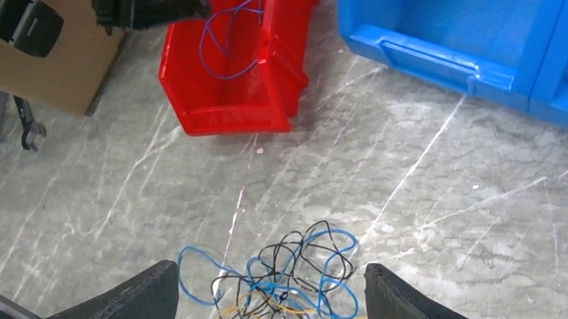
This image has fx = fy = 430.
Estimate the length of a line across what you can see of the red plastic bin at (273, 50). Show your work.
Physical span ≈ 13.2 cm
Opposite edges: (161, 58), (303, 58)
Apparent span = 303 − 161 = 142 px
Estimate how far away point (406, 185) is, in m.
0.349
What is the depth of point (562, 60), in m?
0.239
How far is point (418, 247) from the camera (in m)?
0.336
